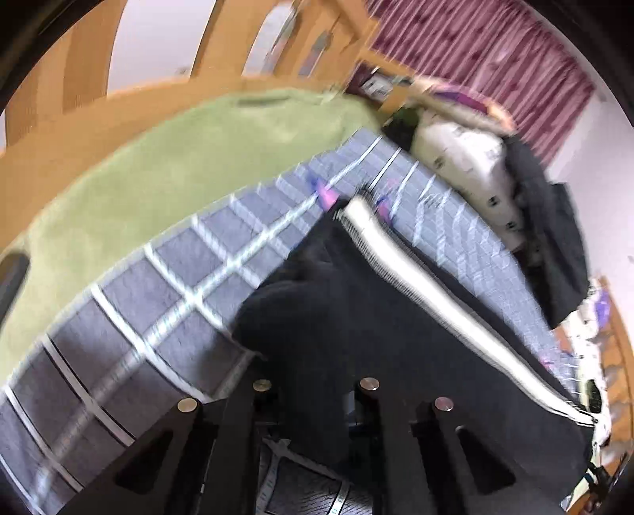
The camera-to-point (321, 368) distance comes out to 10.2 cm.
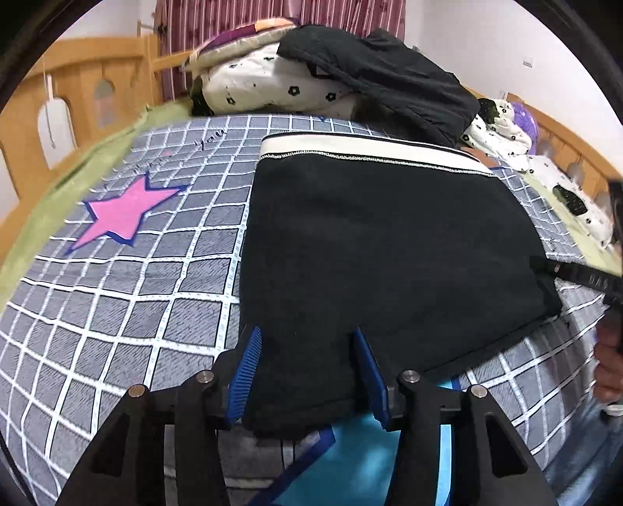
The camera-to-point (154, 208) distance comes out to 23.1 cm.
